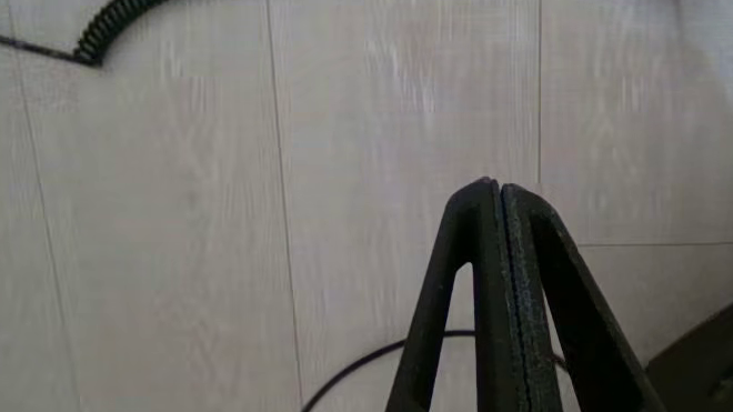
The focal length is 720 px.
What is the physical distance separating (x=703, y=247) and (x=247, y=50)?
395 millimetres

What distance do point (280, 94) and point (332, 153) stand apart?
0.200ft

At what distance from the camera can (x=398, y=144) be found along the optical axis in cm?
57.6

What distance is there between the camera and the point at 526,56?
545 millimetres

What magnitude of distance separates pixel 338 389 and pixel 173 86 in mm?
289

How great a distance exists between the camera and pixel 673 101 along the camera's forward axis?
21.11 inches

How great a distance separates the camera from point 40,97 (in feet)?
1.999

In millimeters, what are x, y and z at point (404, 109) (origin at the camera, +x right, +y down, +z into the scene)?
(31, -75, 569)

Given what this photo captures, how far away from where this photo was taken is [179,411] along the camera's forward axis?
66.3 centimetres

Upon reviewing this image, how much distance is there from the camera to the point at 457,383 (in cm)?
62.1

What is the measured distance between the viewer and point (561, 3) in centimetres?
53.3

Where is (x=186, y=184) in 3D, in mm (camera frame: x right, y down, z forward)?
(-147, -17, 610)

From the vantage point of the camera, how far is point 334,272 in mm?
610

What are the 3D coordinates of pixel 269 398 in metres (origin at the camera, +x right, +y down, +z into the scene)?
(-0.086, 0.171, 0.647)

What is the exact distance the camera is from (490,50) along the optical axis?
21.59 inches

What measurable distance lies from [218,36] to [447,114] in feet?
0.614

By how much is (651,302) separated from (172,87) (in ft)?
1.394

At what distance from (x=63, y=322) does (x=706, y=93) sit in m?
0.573
